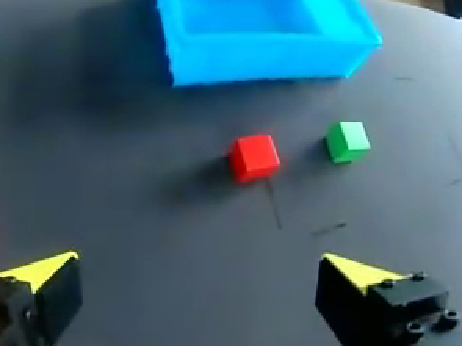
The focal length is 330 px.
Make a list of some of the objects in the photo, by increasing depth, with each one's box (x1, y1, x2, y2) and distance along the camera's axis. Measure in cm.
red cube: [229, 135, 280, 183], 26.3 cm
green cube: [326, 122, 370, 164], 28.8 cm

